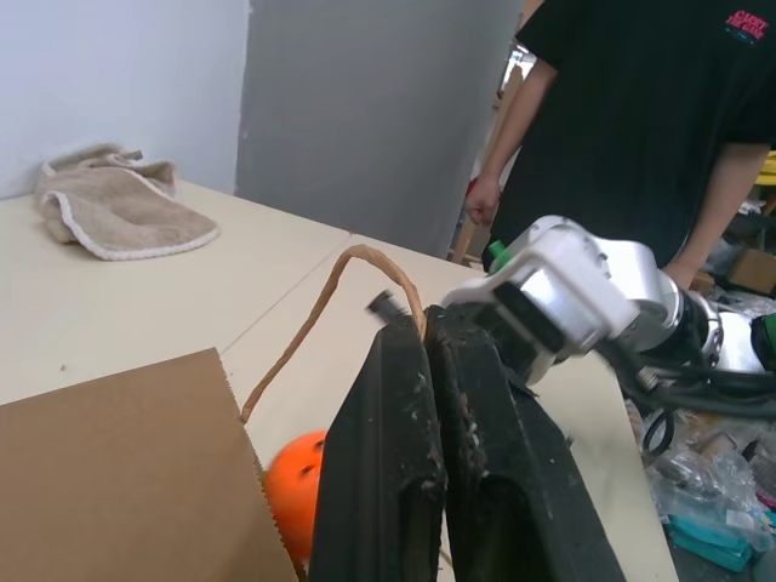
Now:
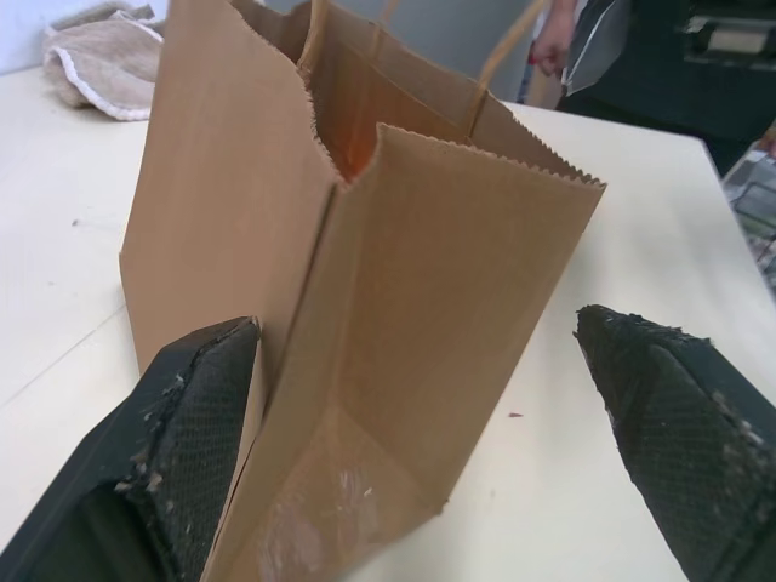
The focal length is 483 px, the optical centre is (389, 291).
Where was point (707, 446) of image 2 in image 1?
on the gripper
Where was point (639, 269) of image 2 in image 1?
hidden
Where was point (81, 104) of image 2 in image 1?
[69, 241]
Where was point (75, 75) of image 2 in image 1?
[71, 218]
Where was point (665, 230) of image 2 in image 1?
[564, 392]
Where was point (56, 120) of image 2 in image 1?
[44, 255]
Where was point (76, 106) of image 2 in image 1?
[65, 242]
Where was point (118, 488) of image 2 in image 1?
on the gripper
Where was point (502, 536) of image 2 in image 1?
out of view
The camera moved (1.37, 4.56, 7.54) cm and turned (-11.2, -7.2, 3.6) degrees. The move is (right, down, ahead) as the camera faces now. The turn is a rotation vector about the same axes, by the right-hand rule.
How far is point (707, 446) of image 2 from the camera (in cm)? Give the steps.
In image 1: it moves with the camera, so can't triangulate
Depth by eye ≈ 6.4 cm
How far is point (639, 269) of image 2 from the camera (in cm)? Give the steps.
In image 1: hidden, so can't triangulate
Depth by eye ≈ 35.0 cm
